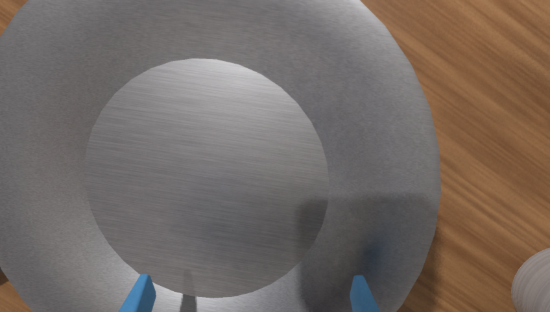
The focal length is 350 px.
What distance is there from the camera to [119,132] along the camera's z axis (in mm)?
156

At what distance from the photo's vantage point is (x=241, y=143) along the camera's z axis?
0.153 m

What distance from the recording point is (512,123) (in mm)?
147

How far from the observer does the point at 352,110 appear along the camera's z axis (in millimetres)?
140

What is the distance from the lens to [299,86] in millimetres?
144

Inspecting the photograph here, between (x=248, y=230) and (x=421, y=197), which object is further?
(x=248, y=230)

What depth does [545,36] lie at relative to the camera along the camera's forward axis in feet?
0.458

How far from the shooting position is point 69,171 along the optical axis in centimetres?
15.9

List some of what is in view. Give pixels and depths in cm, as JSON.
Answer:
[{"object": "plate", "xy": [212, 156], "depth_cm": 15.5}]

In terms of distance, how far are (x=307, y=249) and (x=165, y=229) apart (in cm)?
6.6

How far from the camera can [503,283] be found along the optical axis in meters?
0.162

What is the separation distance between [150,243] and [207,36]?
0.097 metres

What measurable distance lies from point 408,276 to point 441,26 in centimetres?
10.2

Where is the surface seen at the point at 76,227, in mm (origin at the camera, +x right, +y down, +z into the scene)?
(-92, 33, 164)

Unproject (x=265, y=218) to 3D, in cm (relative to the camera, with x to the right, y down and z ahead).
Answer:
(-0.4, 2.8, 16.0)

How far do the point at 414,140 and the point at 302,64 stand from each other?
0.171 feet
